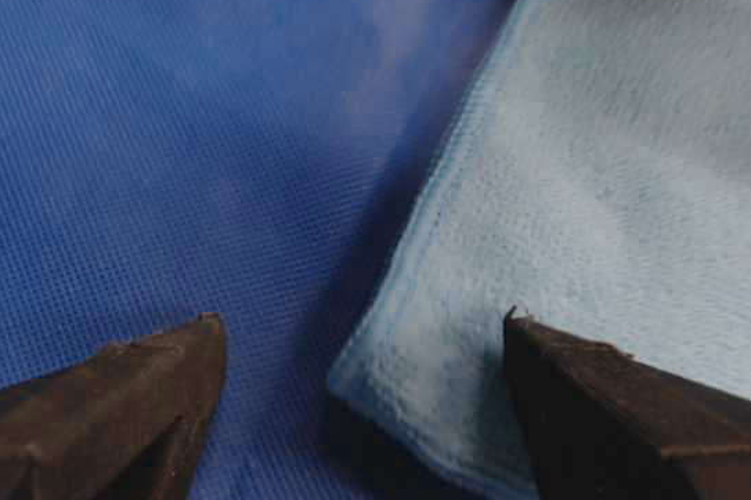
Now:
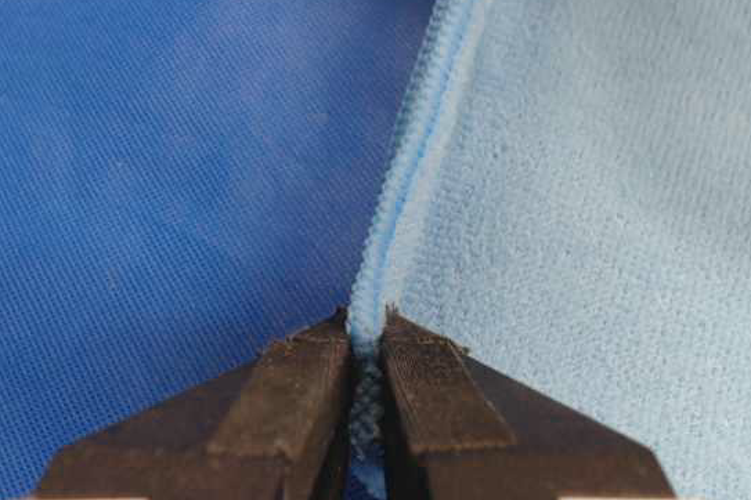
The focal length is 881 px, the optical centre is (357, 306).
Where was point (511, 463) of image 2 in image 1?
on the gripper
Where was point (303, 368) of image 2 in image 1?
on the gripper
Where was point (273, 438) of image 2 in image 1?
on the gripper
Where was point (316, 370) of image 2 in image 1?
on the gripper
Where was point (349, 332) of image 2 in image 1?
on the gripper
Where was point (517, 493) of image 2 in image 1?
on the gripper
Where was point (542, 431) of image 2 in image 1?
on the gripper
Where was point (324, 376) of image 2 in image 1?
on the gripper
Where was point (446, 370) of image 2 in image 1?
on the gripper
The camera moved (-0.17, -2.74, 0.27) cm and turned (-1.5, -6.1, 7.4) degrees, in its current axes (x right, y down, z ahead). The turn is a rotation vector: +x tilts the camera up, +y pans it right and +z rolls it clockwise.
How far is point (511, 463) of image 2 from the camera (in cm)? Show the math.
Match in image 1: it moves with the camera, so can't triangulate
Depth by eye ~ 8.7 cm
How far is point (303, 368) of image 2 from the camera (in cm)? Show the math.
Match in image 1: it moves with the camera, so can't triangulate
Depth by eye ~ 11.9 cm
